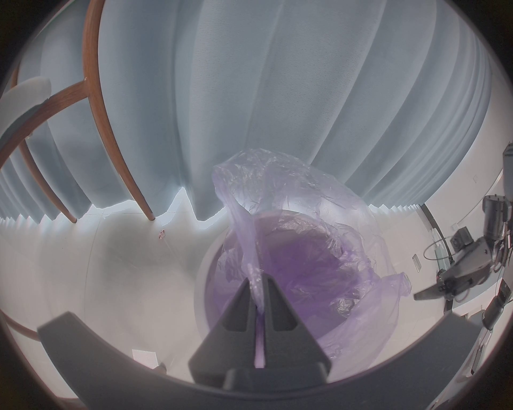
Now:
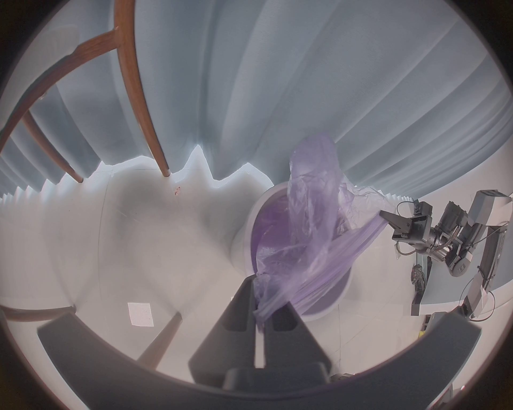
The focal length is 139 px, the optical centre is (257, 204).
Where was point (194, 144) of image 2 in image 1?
[177, 186]
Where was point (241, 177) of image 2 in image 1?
[226, 217]
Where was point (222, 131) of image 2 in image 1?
[191, 169]
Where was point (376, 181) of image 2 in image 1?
[376, 195]
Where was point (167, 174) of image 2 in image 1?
[152, 218]
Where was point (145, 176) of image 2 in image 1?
[132, 219]
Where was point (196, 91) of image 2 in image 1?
[169, 134]
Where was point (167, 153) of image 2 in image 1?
[148, 196]
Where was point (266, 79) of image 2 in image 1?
[221, 108]
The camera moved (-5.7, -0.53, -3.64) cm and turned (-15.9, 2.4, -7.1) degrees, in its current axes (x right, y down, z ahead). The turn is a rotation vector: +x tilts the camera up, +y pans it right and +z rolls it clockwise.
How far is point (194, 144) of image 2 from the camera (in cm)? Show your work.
In image 1: (177, 186)
Lens distortion: too large to triangulate
Estimated depth ≈ 40.9 cm
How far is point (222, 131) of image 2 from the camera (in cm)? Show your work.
In image 1: (191, 169)
Lens distortion: too large to triangulate
Estimated depth ≈ 25.0 cm
